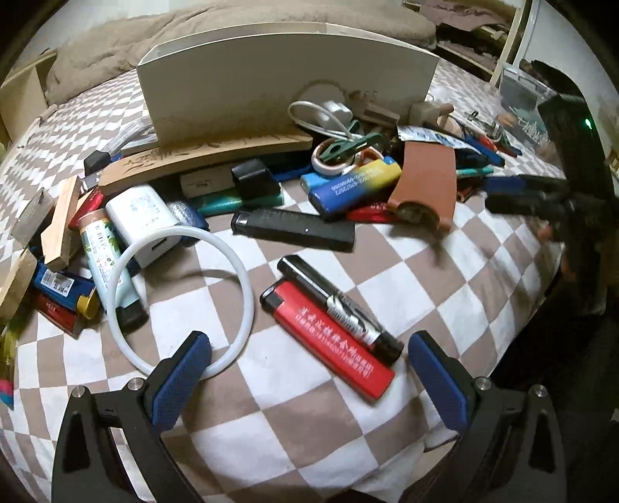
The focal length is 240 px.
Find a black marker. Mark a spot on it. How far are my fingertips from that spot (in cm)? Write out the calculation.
Where the fingertips would meet: pixel (306, 327), depth ≈ 13.1 cm
Black marker: pixel (359, 324), depth ≈ 11.1 cm
Ahead = object depth − fingertip depth = 11.1 − 13.1 = -2.0 cm
Right of the fingertips ≈ 2.6 cm
Down from the fingertips ≈ -0.6 cm
Distance = √(ahead² + right² + down²) = √((-2.0)² + 2.6² + (-0.6)²) = 3.3 cm
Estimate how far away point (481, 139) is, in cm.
25.4
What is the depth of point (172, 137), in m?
0.142
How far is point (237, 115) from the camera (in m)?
0.155
